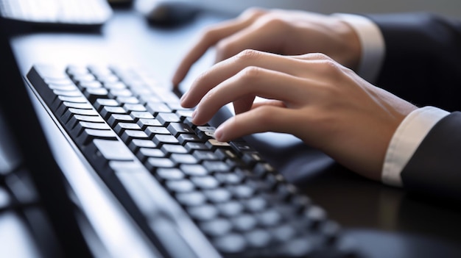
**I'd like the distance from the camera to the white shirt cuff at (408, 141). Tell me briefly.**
About 83.1 centimeters from the camera.

